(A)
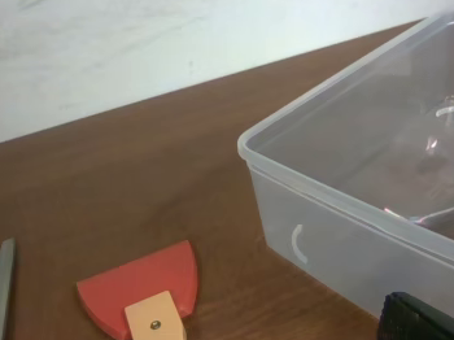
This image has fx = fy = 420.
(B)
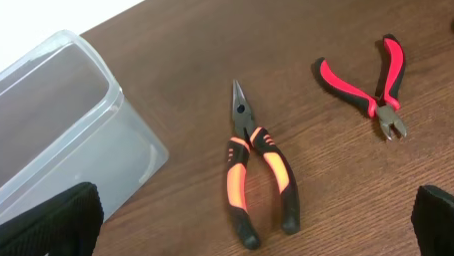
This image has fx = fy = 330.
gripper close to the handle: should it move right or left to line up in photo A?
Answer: left
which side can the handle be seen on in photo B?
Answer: right
